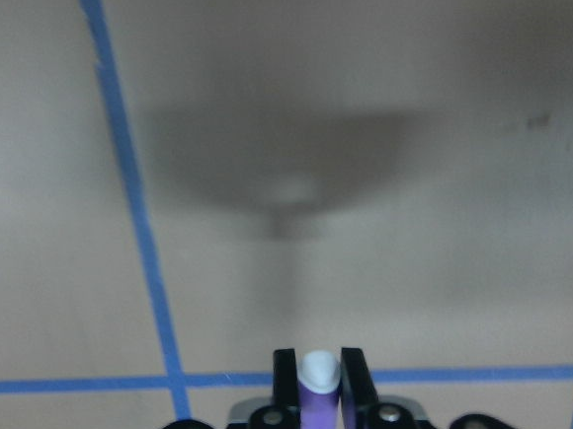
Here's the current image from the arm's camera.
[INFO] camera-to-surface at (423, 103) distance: 8.3 in
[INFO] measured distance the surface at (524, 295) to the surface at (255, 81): 7.0 in
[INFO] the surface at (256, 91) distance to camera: 8.3 in
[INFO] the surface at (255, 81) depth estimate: 8.2 in
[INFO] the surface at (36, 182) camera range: 9.1 in
